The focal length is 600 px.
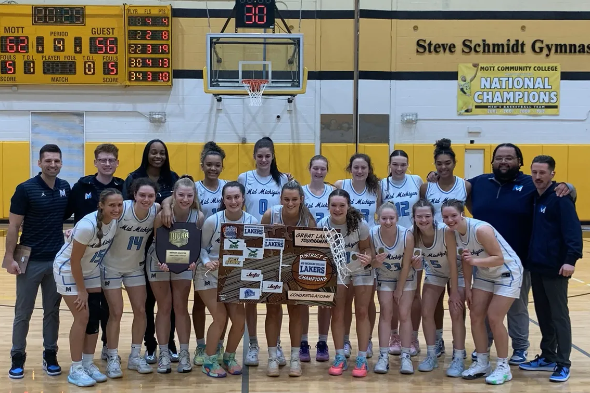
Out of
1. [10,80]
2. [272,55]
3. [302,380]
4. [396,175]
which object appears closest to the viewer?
[302,380]

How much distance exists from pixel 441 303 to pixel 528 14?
38.4 feet

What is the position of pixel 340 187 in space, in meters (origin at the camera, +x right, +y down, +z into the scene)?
(0.42, -0.08, 5.48)

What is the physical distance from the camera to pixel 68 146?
47.2 feet

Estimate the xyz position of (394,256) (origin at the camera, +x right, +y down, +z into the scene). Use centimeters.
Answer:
(79, 48, 474)

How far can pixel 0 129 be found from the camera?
1435 centimetres

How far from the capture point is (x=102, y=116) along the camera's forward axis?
1440 cm

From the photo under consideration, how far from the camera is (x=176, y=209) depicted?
182 inches

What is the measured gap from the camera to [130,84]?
13870 millimetres

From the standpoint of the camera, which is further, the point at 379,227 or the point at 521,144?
the point at 521,144

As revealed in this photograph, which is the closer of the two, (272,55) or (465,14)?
(272,55)

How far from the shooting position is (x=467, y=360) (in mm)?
5074

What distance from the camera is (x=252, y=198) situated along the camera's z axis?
543cm

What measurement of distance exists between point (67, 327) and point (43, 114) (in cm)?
969

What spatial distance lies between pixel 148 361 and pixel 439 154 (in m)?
3.03

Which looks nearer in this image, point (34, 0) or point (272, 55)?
point (272, 55)

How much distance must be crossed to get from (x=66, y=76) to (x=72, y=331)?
423 inches

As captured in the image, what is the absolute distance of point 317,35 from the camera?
14471 mm

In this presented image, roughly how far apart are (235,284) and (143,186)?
39.6 inches

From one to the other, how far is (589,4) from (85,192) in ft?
46.1

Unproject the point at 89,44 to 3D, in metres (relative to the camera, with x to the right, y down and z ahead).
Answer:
(-4.67, -3.46, 13.53)

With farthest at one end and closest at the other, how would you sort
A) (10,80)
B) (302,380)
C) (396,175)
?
1. (10,80)
2. (396,175)
3. (302,380)

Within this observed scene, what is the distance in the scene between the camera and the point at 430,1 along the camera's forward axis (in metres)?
14.6
